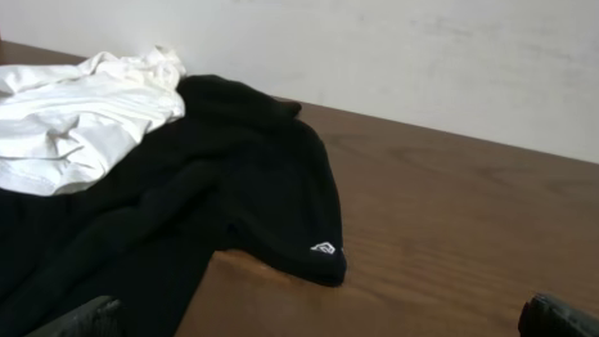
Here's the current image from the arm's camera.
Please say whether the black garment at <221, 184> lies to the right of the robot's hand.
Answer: no
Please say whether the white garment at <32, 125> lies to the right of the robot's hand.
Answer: no
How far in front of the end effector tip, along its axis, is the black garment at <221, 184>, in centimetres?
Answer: 25.8 centimetres
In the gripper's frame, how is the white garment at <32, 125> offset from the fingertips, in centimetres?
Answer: left by 25.9 centimetres, down by 5.3 centimetres, forward by 27.5 centimetres
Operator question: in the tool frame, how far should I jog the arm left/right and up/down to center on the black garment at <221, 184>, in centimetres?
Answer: left by 9.2 centimetres, down by 10.3 centimetres
